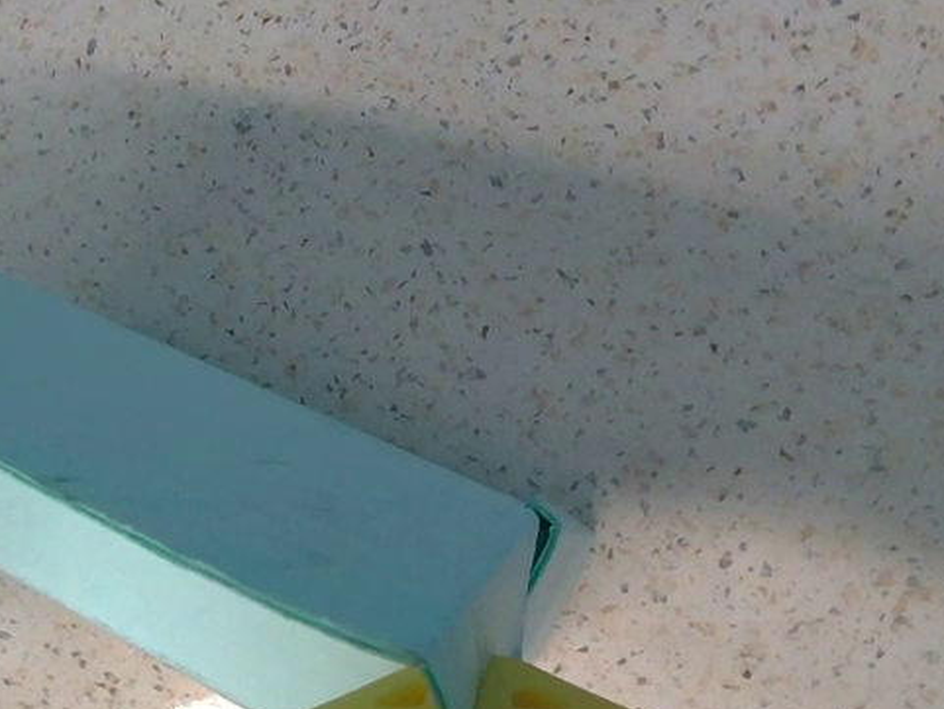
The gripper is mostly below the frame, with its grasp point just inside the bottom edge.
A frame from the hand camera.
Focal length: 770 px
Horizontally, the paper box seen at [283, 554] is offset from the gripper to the left.
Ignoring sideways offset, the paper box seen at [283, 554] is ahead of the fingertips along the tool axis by 1.9 centimetres.
